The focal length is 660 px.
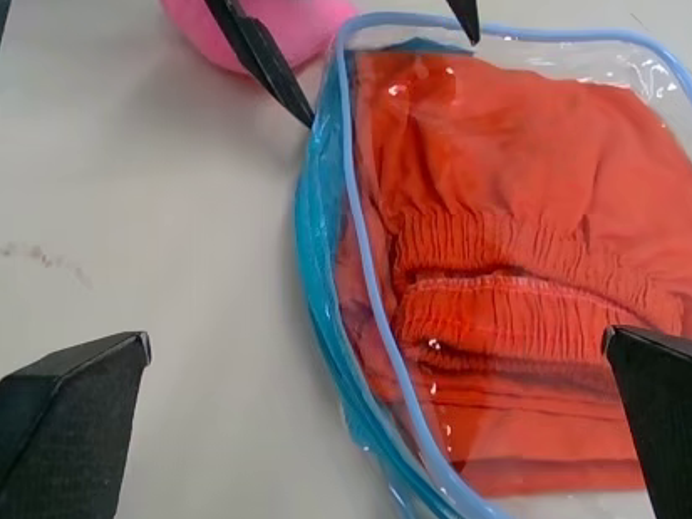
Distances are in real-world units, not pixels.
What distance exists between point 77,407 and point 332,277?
154 millimetres

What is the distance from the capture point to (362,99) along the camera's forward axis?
0.28m

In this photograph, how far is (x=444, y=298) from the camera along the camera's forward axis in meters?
0.21

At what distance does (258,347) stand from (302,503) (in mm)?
59

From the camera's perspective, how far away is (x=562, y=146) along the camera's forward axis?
27.9cm

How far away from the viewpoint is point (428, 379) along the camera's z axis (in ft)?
0.66

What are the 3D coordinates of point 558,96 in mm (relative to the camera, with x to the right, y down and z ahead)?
(97, -74, 305)

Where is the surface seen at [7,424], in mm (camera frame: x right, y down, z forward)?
(-34, 17, 66)

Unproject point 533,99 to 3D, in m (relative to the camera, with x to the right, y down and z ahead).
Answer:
(0.085, -0.072, 0.301)

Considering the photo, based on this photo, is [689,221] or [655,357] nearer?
[655,357]

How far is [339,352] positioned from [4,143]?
193mm

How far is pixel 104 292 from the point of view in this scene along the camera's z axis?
0.811ft

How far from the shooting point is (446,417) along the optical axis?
196 mm

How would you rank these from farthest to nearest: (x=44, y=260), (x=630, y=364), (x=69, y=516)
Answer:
(x=44, y=260) > (x=630, y=364) > (x=69, y=516)

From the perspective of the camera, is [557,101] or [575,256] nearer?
[575,256]

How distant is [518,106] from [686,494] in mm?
242

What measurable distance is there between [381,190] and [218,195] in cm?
7.6

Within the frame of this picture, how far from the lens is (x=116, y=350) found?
8.9 cm

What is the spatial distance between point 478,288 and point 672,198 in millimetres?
109

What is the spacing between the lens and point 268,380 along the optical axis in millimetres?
220

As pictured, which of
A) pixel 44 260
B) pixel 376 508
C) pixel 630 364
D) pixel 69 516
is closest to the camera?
pixel 69 516

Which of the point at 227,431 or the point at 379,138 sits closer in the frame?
the point at 227,431

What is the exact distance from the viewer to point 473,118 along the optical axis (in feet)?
0.94
